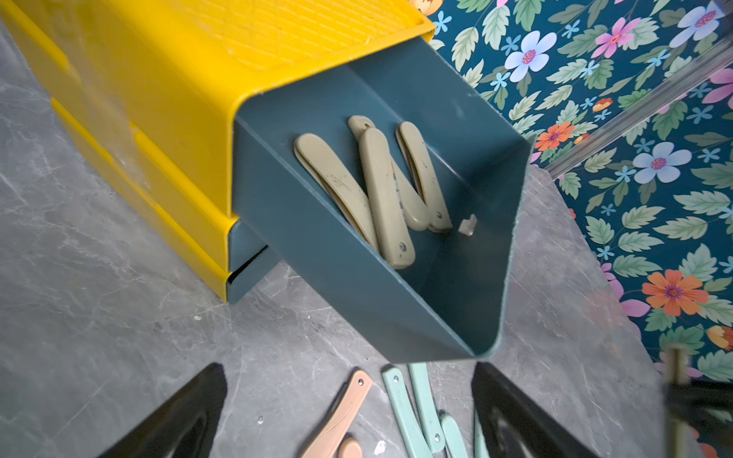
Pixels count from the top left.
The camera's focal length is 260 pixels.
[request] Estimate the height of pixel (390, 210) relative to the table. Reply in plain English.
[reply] Its height is 16.8 cm.
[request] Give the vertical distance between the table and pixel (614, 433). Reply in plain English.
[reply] It's 0.0 cm up.
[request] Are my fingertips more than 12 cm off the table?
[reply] yes
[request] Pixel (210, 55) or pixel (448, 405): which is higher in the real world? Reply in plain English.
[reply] Pixel (210, 55) is higher.
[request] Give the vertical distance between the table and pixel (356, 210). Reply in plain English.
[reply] Its height is 16.0 cm.
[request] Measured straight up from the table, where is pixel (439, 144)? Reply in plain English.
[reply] It's 16.4 cm up.
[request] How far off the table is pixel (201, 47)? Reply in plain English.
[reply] It's 22.4 cm up.
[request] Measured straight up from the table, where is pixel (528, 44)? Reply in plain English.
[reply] Its height is 19.6 cm.
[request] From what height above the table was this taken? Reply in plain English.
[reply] The camera is at 28.3 cm.
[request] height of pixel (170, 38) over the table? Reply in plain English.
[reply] It's 22.3 cm up.
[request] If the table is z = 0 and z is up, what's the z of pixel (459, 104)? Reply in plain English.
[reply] Its height is 19.9 cm.
